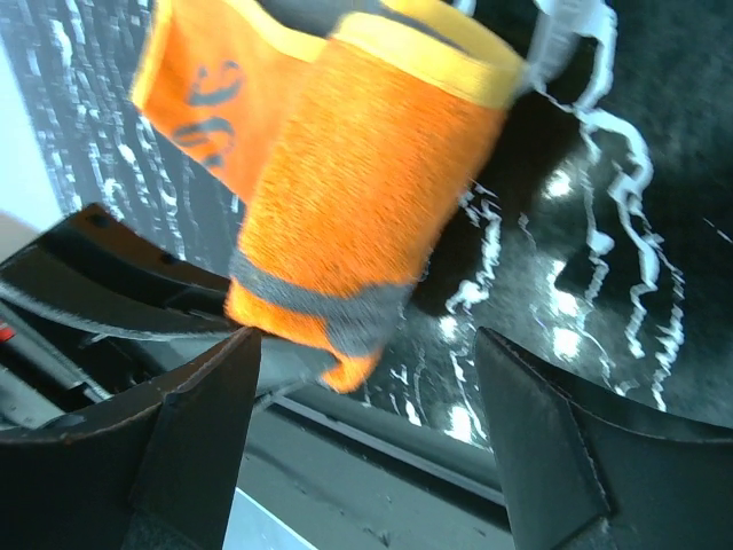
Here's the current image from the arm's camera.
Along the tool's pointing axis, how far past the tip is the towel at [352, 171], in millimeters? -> 31 mm
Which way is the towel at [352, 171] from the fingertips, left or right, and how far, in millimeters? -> left 4 mm
